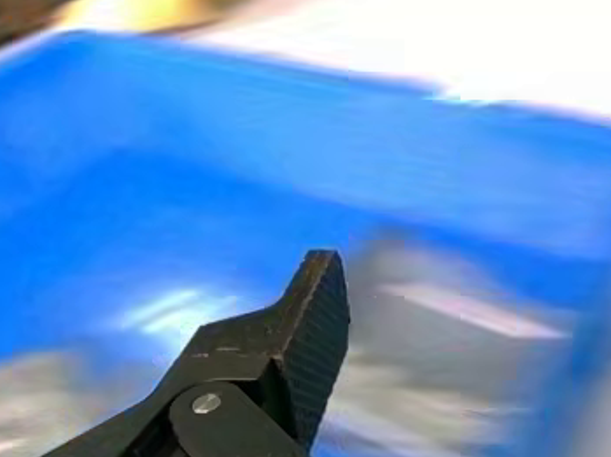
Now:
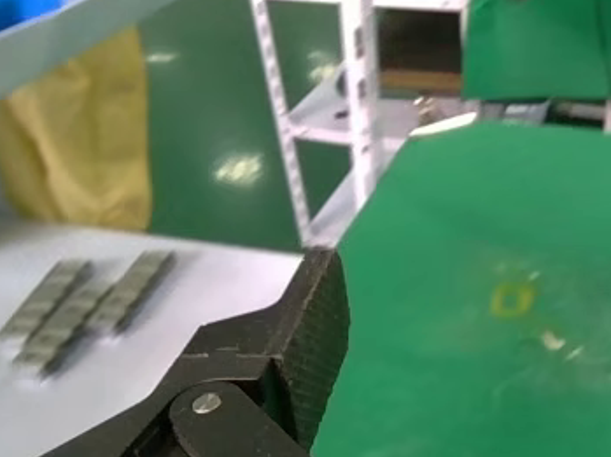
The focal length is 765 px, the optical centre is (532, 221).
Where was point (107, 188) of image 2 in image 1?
hidden
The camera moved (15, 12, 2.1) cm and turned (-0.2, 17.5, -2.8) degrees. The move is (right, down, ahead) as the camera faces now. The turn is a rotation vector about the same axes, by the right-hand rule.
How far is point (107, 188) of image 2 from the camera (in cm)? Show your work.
Same point in image 1: hidden, so can't triangulate
Estimated depth ≈ 83.2 cm
